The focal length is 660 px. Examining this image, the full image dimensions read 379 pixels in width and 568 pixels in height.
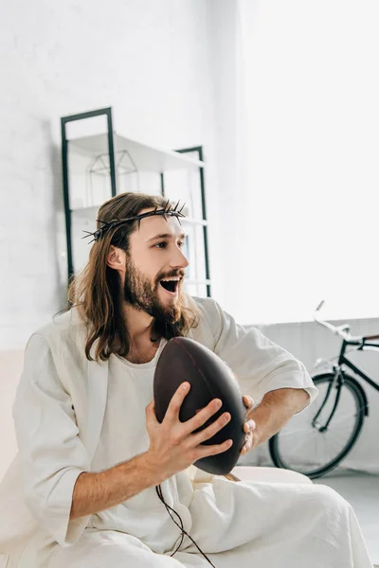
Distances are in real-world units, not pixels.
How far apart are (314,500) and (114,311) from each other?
61 centimetres

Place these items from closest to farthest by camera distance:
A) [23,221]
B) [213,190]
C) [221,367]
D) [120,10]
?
[221,367] → [23,221] → [120,10] → [213,190]

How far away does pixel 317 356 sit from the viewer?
12.2 feet

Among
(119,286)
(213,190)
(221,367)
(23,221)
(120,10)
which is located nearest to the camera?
(221,367)

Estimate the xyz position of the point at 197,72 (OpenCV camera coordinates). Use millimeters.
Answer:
(54, -1410, 4398)

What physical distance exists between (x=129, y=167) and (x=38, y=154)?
0.72 metres

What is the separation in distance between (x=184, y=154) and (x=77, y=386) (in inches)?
110

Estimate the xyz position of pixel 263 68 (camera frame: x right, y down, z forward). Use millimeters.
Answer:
(484, -1404, 4301)

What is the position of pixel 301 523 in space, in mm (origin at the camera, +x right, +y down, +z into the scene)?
(240, 512, 1412)

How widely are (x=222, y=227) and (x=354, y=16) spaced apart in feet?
5.07

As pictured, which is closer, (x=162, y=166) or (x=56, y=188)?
(x=56, y=188)

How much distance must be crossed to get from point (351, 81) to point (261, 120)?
0.61 m

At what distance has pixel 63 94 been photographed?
3.06 meters

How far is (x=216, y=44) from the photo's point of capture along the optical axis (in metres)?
4.52

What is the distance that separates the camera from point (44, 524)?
1.22 meters

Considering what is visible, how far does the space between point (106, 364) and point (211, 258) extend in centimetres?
304

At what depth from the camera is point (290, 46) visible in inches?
167

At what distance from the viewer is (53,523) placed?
1.20 meters

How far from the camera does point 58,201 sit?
118 inches

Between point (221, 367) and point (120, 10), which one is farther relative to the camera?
point (120, 10)

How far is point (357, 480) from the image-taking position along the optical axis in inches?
139

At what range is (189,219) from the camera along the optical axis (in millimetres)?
3666

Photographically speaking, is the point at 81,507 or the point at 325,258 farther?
the point at 325,258
